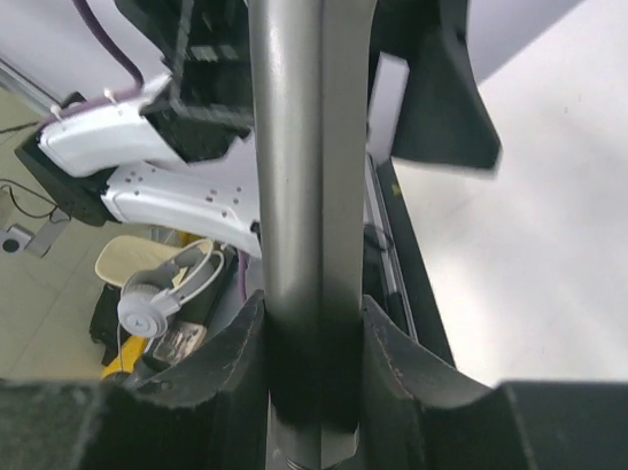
Estimate the camera's range to the point at (33,305). Reply in plain English.
The depth at the point at (33,305) is 252.3 cm.

Check whether the distance from the camera to the point at (40,181) exceeds 29 cm.
Yes.

Is the point at (520,17) at a shallower depth than the point at (466,308)?
No.

which one closer to camera, the point at (64,52) or the point at (241,373)? Reply in plain English.
Looking at the point at (64,52) and the point at (241,373), what sits nearer the lens is the point at (241,373).

Find the real distance, not the image one, between the point at (40,181) and the point at (520,17). Reply in plain English.
Taking depth into account, the point at (40,181) and the point at (520,17) are 67.0 cm apart.

How far is the point at (343,37) from me, looking through this camera? Reply in plain English.
The distance between the lens and the point at (343,37) is 8.8 cm.

